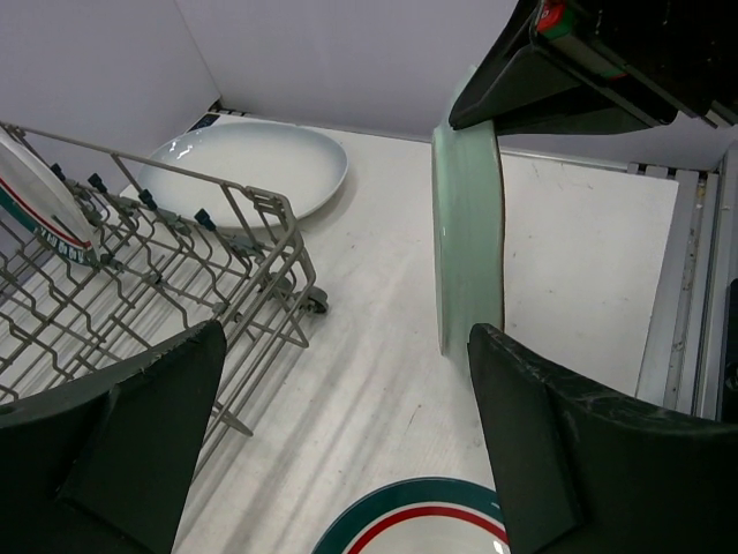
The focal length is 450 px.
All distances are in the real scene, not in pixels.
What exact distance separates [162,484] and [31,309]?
524 millimetres

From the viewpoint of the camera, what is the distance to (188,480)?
121 mm

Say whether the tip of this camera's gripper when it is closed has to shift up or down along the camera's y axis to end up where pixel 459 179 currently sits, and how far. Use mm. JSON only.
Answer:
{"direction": "up", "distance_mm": 61}

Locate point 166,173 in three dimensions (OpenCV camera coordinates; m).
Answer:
(-0.277, -0.154, 0.643)

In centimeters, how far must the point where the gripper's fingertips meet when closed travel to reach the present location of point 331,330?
30.6

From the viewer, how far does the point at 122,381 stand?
0.301 ft

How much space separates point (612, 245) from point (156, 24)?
0.684m

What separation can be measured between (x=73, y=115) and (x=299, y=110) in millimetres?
320

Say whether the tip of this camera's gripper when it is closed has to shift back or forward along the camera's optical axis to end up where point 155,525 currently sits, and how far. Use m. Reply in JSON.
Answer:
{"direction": "back", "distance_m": 0.048}

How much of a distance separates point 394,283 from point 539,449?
38.4cm

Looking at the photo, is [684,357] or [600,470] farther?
[684,357]

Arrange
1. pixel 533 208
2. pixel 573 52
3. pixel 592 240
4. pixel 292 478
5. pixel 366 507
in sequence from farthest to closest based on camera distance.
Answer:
1. pixel 533 208
2. pixel 592 240
3. pixel 292 478
4. pixel 366 507
5. pixel 573 52

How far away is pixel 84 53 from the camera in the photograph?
23.33 inches

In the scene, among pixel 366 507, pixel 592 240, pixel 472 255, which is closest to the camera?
pixel 472 255

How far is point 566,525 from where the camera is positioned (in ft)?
0.255

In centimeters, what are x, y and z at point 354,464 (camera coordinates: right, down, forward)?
(-0.5, 15.0, 37.1)

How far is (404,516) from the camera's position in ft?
1.081

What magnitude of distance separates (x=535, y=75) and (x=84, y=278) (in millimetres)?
534

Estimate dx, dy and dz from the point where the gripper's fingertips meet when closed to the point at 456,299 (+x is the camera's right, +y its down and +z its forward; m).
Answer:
(0.048, -0.009, 0.055)

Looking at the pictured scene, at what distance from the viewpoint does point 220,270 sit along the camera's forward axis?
50.8 centimetres

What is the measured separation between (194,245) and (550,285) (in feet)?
1.256

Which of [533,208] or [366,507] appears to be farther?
[533,208]

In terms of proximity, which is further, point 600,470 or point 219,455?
point 219,455

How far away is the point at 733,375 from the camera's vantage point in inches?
13.72

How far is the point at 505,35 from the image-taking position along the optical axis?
175mm

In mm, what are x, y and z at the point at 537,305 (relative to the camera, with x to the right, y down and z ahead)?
(167, 22, 423)

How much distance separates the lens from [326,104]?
695mm
